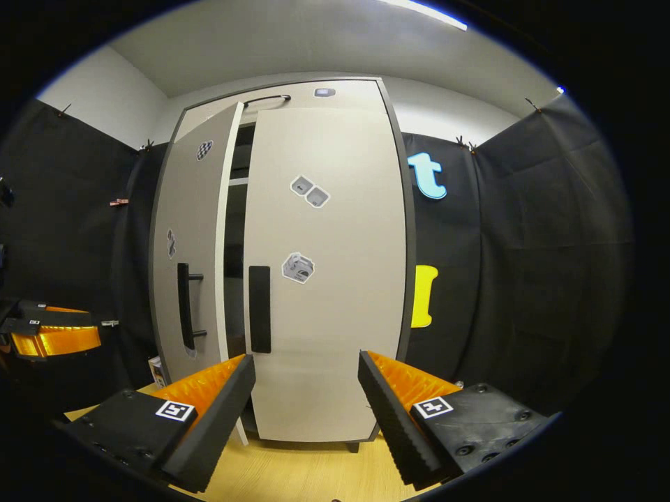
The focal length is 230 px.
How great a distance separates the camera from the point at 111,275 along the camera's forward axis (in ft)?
1.646

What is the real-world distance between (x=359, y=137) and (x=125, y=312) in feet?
3.201

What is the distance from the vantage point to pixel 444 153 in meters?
1.045

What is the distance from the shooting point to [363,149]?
35.9cm

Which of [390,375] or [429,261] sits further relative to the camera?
[429,261]

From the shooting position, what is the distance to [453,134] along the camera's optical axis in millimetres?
1083

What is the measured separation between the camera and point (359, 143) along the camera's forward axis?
1.181ft

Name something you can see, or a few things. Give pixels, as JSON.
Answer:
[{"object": "cabinet", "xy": [280, 265]}]

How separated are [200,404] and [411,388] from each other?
10.1 cm

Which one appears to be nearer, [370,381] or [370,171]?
[370,381]

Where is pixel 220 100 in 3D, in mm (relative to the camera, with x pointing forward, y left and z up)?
(420, 290, 481)

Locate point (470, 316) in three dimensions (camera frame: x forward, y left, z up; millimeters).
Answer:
(975, -728, -378)

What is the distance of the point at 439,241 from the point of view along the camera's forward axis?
101.7cm

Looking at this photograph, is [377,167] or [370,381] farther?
[377,167]

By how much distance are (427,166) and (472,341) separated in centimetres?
106.3

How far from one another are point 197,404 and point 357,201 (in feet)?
1.135

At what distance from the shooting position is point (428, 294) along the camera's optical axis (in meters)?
1.014

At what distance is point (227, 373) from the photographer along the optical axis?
10.4cm
